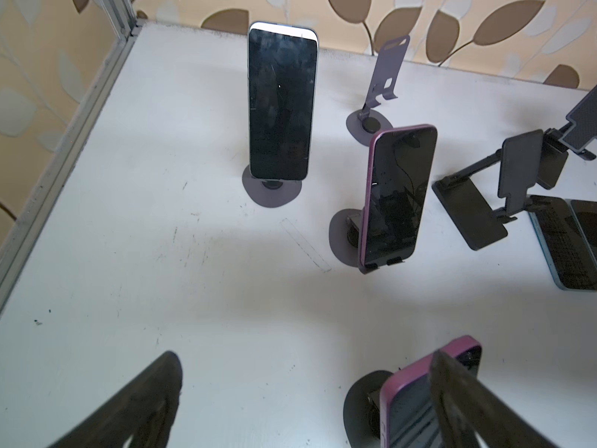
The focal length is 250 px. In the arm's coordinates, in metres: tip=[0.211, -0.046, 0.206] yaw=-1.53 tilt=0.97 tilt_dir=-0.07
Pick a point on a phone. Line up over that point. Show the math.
Phone: pixel (410, 399)
Going straight down, the gripper lands at: (274, 367)
Error right in the image ≈ 0.070 m
Error up in the image ≈ -0.017 m
Image right, in the arm's axes = (cos(yaw), sin(yaw)) = (cos(-1.53), sin(-1.53)) = (0.041, -0.999)
Image up, in the arm's axes = (-sin(yaw), cos(yaw)) = (0.999, 0.041)
Move = error right * image right + error up * image up = 0.070 * (0.041, -0.999) + (-0.017) * (0.999, 0.041) = (-0.014, -0.071) m
Target = tip + move = (0.211, -0.046) + (-0.014, -0.071) = (0.197, -0.117) m
Distance to move = sqrt((-0.014)^2 + (-0.071)^2) = 0.072 m
Lined up before moving (within 0.02 m)? 0.072 >= 0.02, so no
